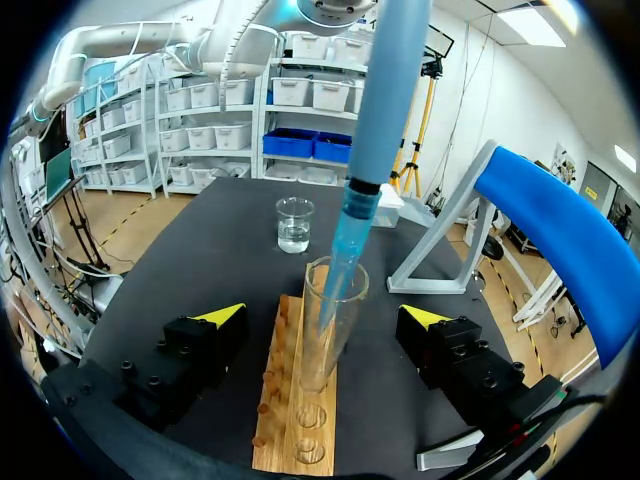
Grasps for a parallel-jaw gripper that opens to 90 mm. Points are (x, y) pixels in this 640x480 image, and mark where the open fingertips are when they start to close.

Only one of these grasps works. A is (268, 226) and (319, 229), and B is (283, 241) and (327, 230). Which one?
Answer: A

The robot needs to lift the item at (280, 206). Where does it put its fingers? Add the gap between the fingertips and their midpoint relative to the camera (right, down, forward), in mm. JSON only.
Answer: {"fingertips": [[270, 221], [317, 223]], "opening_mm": 84, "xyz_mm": [-54, -20, 370]}

